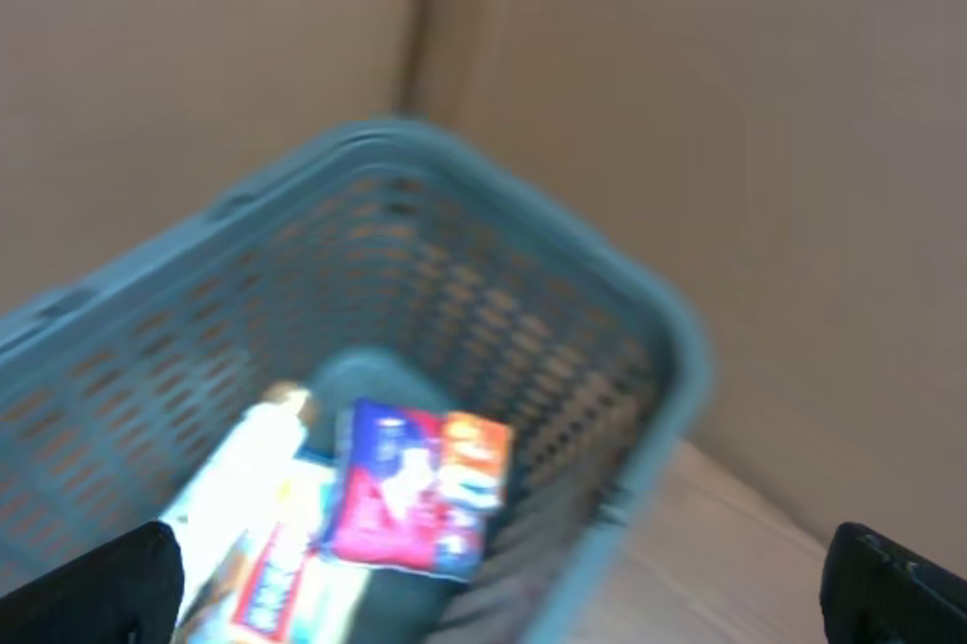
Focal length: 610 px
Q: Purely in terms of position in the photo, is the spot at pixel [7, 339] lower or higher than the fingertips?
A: higher
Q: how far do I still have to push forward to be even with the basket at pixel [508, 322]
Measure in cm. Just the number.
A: 38.0
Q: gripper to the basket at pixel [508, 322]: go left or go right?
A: right
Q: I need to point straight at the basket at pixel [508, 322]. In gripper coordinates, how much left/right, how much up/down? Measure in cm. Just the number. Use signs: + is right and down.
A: 1.3, 13.2
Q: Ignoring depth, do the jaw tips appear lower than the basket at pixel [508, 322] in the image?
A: yes
